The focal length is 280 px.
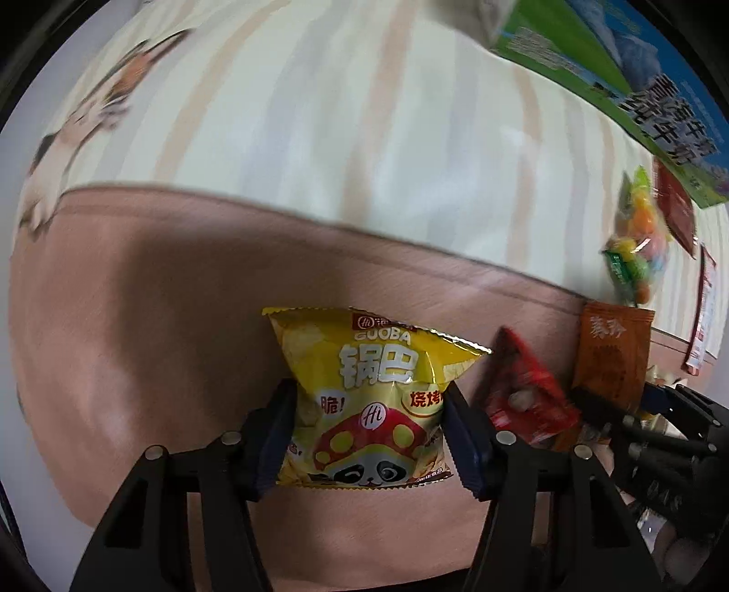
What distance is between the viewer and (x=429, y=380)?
97mm

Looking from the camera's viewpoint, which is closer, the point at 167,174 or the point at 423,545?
the point at 167,174

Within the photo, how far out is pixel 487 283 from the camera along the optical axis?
12.1cm

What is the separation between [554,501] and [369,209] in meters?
0.131

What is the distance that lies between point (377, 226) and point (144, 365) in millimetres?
135

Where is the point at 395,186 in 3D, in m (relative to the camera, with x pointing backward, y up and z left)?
(-0.116, 0.056, -0.012)

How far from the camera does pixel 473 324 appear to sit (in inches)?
4.81

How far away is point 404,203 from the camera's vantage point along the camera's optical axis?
0.385 ft

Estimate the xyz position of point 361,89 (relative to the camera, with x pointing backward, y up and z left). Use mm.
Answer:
(-110, 114, 3)

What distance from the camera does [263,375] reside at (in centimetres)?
11.8

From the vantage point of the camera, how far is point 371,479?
0.088 meters

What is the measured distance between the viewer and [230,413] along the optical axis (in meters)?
0.117

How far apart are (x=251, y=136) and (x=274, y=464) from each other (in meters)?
0.138

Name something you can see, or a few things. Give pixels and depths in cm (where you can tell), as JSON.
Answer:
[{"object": "cloth-covered worktop", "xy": [319, 137], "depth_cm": 11.2}, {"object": "yellow panda snack bag", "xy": [365, 396], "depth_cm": 9.1}, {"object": "brown band", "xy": [137, 319]}]

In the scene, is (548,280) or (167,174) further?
(548,280)

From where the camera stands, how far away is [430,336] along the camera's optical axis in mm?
99

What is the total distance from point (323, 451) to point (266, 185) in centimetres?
11.3
